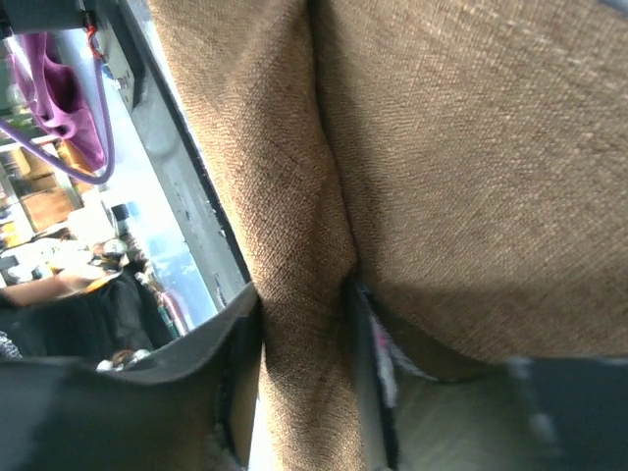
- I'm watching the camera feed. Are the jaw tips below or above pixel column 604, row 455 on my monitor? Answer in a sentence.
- In the picture, the jaw tips are above pixel column 604, row 455.
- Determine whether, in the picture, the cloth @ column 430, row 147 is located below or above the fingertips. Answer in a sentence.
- The cloth @ column 430, row 147 appears above the fingertips in the picture.
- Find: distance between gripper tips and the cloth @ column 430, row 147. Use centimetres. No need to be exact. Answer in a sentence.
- The straight-line distance between the gripper tips and the cloth @ column 430, row 147 is 7 cm.
